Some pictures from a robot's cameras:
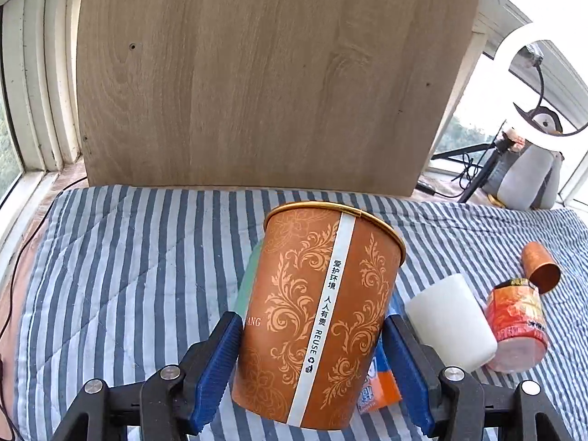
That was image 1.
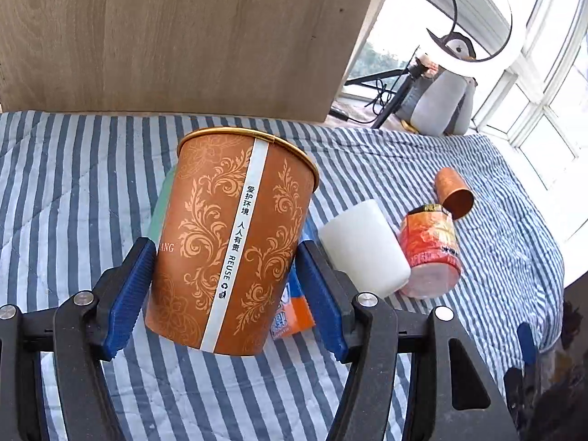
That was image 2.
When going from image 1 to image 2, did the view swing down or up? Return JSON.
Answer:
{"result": "down"}
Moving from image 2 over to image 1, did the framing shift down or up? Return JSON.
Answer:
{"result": "up"}
